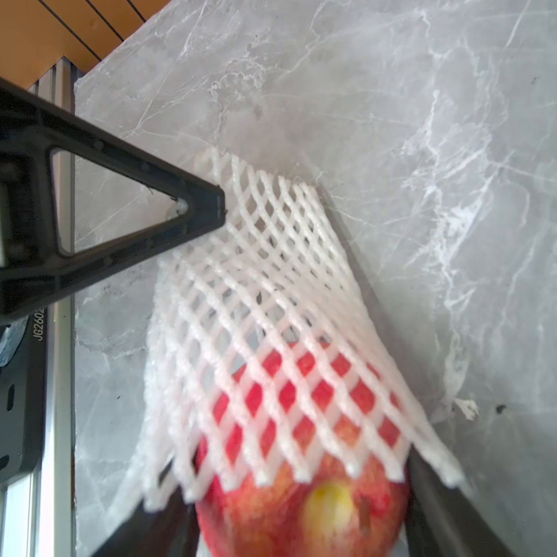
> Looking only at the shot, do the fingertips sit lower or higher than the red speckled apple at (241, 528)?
higher
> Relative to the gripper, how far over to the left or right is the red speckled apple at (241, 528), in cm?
left by 1.4 cm
